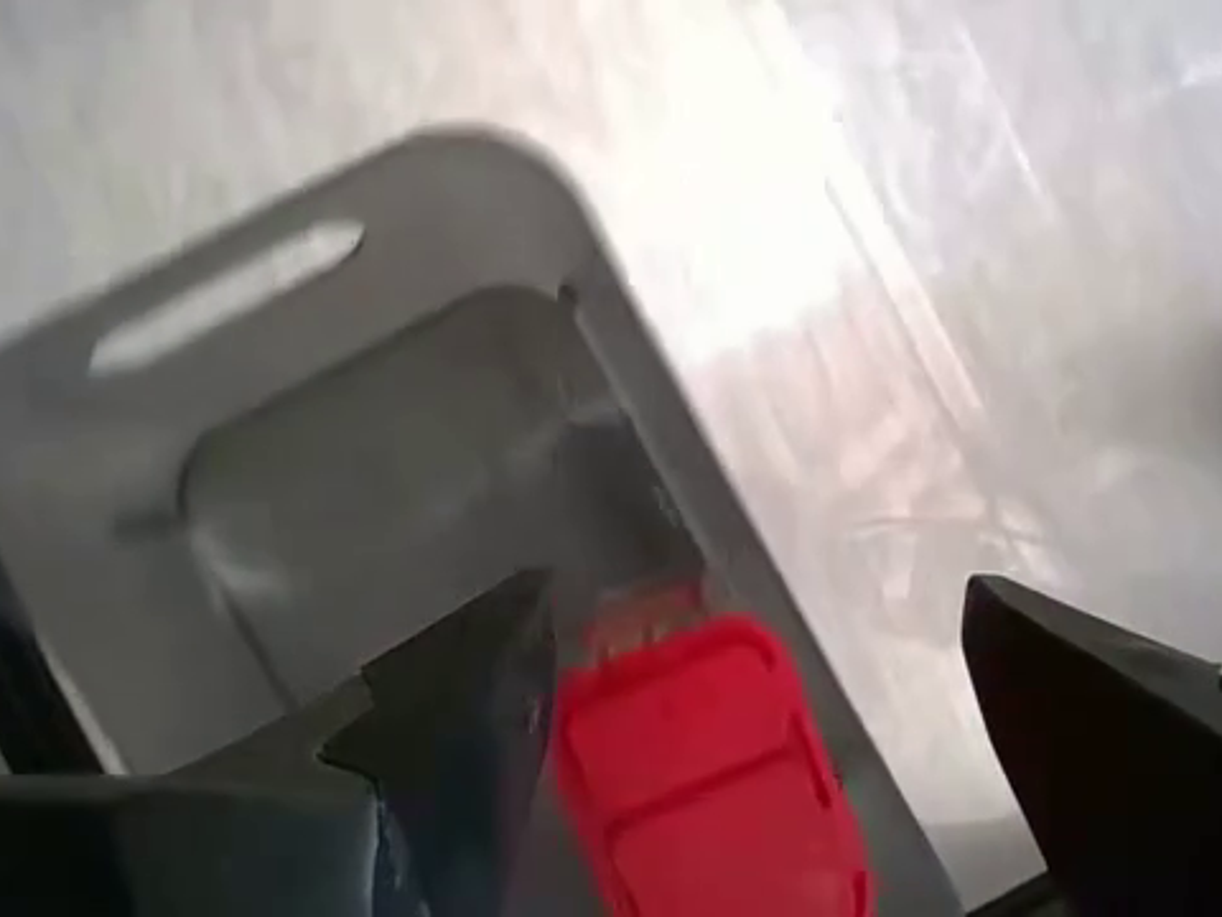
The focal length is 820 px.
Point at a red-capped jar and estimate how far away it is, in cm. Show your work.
Position in the image: (693, 765)
Endpoints: (568, 826), (816, 726)
Size in pixels = √((816 − 568)² + (826 − 726)²) = 267 px
Real size ≈ 4.9 cm
Distance = focal length × real size ÷ size in pixels = 820 × 4.9 ÷ 267 = 15.0 cm
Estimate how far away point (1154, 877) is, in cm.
7.0
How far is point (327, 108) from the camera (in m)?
0.225
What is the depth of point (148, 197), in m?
0.221
